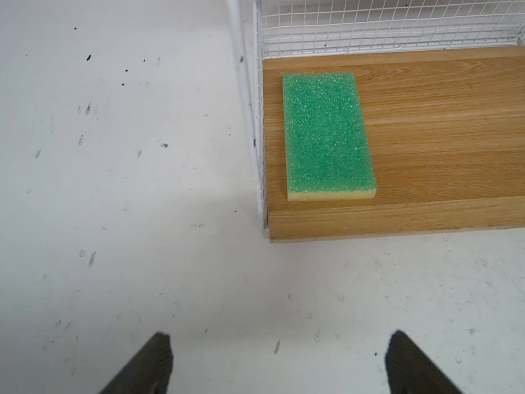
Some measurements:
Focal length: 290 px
Query: remaining end effector advance to the green sponge located at [329, 169]?
(A) 1.3 cm
(B) 14.1 cm
(C) 6.4 cm
(D) 2.9 cm
Result: B
Query: How far does the arm still need to advance before the fingertips are even with the bottom board located at [486, 155]?
(A) 79.4 cm
(B) 36.6 cm
(C) 7.8 cm
(D) 16.9 cm
Result: D
Query: Determine whether the green sponge located at [329, 169] is positioned to the right of the gripper in the frame.
(A) No
(B) Yes
Result: B
Query: What lateral correction lines the TCP up with the bottom board located at [486, 155]?
(A) 18.6 cm right
(B) 18.6 cm left
Result: A
